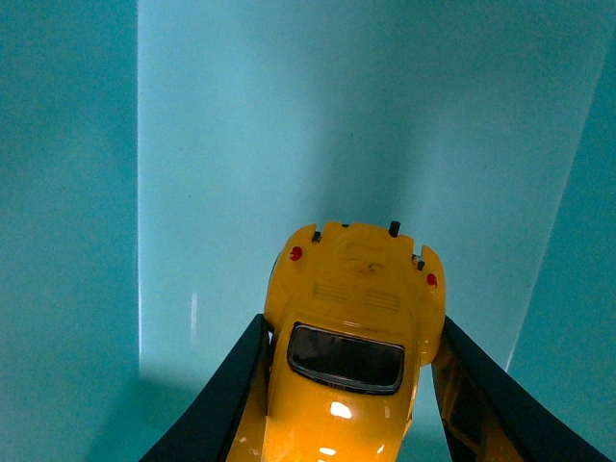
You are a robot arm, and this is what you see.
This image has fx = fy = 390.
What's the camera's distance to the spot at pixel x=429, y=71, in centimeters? 17 centimeters
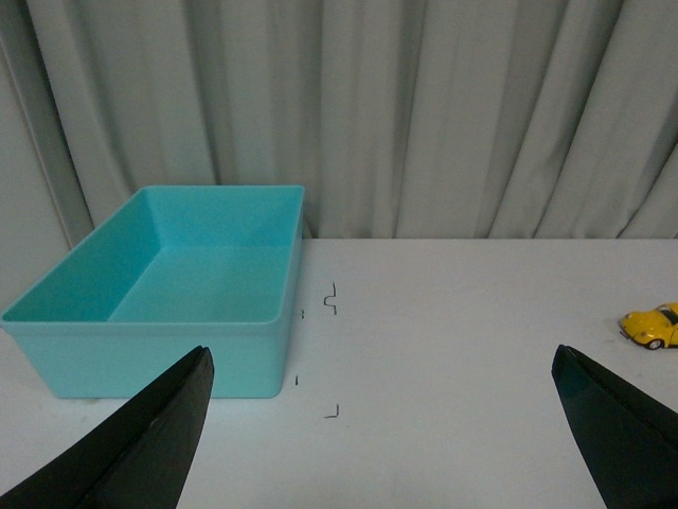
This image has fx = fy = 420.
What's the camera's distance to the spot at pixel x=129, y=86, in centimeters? 54 centimeters
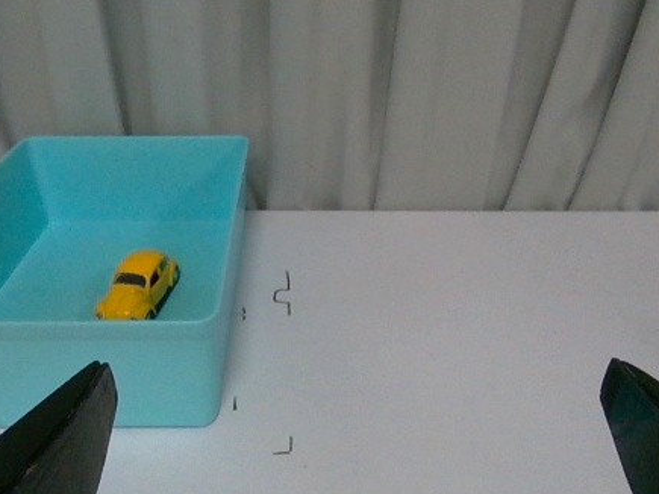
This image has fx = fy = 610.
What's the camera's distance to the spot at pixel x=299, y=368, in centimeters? 47 centimeters
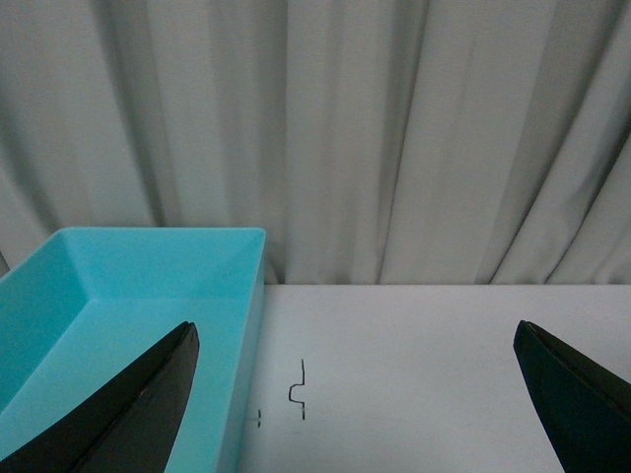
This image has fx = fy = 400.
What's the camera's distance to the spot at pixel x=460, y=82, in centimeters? 37 centimeters
